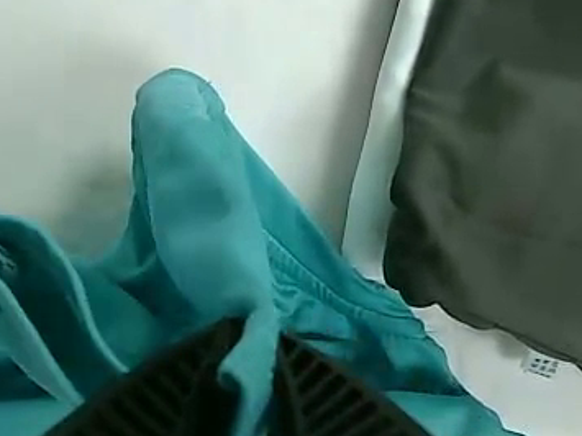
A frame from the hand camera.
real distance pixel (x=574, y=335) to pixel (x=563, y=81) ... 3 inches.
d(pixel (x=353, y=172), pixel (x=372, y=168)) ... 1 inch.
distance camera to pixel (x=353, y=172) ... 12 inches.
camera range to pixel (x=574, y=335) ... 9 inches.
pixel (x=364, y=269) depth estimate ... 10 inches.
camera depth of pixel (x=372, y=168) ... 11 inches.
pixel (x=394, y=161) camera depth ... 10 inches.
